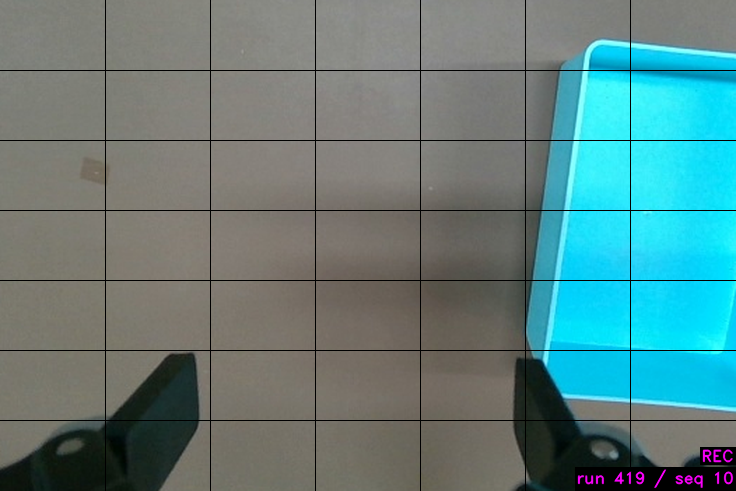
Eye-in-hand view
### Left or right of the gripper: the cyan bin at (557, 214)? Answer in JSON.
{"estimate": "right"}

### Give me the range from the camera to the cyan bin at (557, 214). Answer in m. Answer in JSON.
{"estimate_m": 0.496}

